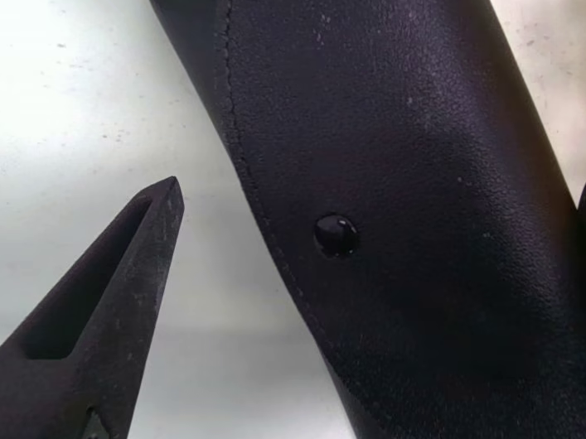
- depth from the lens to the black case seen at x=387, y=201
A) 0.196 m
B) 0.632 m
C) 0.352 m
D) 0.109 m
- D
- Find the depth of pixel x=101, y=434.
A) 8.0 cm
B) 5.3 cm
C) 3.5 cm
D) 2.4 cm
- A
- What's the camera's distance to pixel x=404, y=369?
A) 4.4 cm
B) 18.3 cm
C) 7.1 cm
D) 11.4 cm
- D
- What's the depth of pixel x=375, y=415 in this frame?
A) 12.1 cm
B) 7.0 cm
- A
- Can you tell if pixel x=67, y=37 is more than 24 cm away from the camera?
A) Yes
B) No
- B
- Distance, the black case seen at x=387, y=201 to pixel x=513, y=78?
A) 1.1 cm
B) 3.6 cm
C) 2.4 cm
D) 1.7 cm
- B
